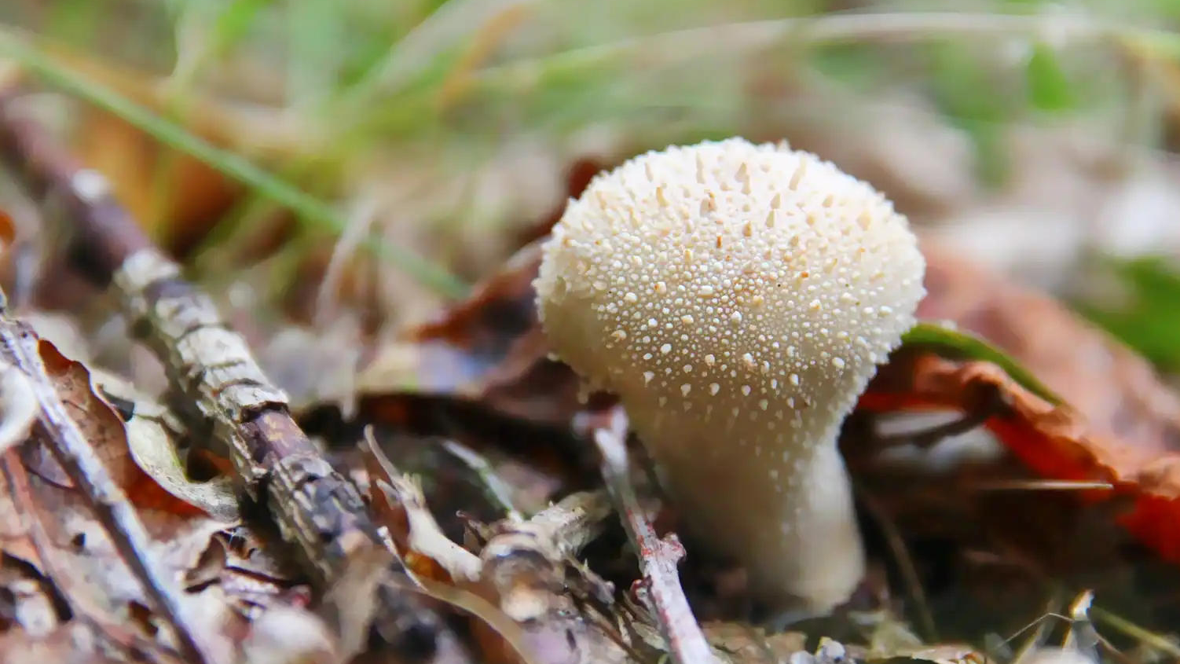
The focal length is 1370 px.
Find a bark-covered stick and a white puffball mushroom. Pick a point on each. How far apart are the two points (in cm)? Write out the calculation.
Bark-covered stick: at (251, 420), depth: about 14.0 cm
White puffball mushroom: at (739, 337), depth: about 14.1 cm
Gap across the image: about 5.1 cm
Depth gap = 14.1 - 14.0 = 0.1 cm
Distance = sqrt(gap across the image^2 + depth gap^2) = sqrt(5.1^2 + 0.1^2) = 5.1 cm
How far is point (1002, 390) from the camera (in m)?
0.164
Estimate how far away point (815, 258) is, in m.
0.142
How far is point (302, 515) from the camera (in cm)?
13.0
